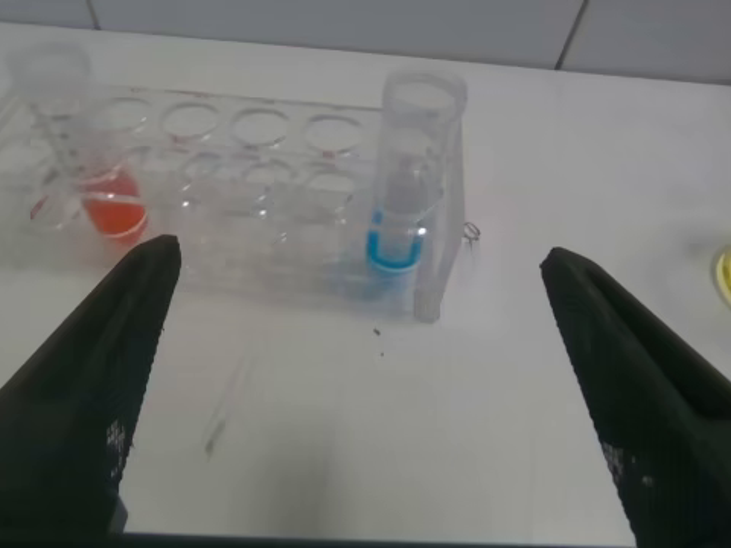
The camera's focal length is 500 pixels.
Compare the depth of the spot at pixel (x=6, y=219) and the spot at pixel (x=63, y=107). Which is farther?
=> the spot at pixel (x=6, y=219)
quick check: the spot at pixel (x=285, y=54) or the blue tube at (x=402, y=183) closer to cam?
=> the blue tube at (x=402, y=183)
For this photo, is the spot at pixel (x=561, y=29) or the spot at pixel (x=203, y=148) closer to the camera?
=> the spot at pixel (x=203, y=148)
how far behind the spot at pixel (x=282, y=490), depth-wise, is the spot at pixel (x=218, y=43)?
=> about 0.209 m
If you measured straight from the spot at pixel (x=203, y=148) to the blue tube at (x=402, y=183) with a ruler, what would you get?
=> about 0.107 m
